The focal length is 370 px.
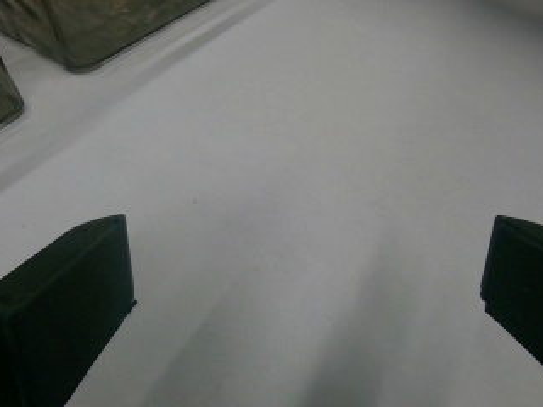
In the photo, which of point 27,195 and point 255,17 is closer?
point 27,195

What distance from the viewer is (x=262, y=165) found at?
0.562ft

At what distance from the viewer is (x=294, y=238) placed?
150 millimetres

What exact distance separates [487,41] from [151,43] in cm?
23.4

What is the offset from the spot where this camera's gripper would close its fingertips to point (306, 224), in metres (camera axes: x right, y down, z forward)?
(0.004, 0.001, 0.041)

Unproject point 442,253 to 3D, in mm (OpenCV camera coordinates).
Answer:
(71, 21, 153)

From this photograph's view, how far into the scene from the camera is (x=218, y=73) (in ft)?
0.69

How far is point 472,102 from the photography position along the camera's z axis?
0.22m

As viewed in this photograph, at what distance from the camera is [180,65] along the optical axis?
210 millimetres

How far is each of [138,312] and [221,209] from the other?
0.169 feet

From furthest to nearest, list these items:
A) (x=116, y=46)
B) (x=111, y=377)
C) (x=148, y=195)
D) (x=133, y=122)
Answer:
(x=116, y=46) → (x=133, y=122) → (x=148, y=195) → (x=111, y=377)

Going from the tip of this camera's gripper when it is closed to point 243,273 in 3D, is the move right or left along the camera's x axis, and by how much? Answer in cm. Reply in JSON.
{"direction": "left", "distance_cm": 2.1}

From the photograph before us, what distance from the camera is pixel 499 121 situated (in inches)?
8.28

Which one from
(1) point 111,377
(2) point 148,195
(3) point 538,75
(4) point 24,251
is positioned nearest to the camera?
(1) point 111,377

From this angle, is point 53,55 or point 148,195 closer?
point 148,195

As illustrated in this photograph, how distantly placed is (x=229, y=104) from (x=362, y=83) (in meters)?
0.08

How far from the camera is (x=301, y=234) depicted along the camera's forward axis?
5.94 inches

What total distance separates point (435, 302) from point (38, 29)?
225mm

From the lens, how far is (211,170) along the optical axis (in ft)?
0.55

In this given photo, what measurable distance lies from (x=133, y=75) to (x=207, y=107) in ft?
0.16

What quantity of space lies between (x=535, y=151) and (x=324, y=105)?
0.382ft

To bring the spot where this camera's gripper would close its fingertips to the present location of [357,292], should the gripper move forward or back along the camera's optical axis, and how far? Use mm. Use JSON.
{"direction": "forward", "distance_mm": 25}

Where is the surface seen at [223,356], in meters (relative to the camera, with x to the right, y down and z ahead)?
(-0.016, 0.050, 0.120)

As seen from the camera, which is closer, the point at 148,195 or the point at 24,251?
the point at 24,251

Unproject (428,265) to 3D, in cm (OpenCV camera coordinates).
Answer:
(6.4, 2.5, 14.9)

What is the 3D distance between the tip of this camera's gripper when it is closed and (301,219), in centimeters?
4.2

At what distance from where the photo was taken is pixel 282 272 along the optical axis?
14.0 centimetres
